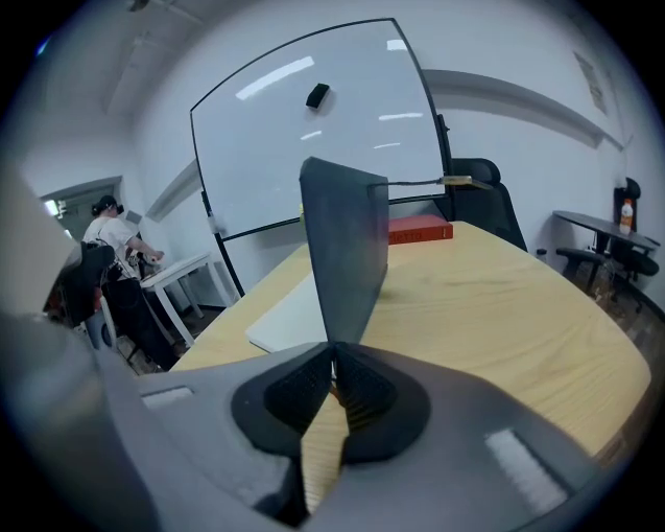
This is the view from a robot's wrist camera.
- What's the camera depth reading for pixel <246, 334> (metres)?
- 0.187 m
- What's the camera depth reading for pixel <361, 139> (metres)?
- 0.510 m
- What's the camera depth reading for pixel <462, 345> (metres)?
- 0.117 m
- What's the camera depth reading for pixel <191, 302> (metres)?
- 1.563 m
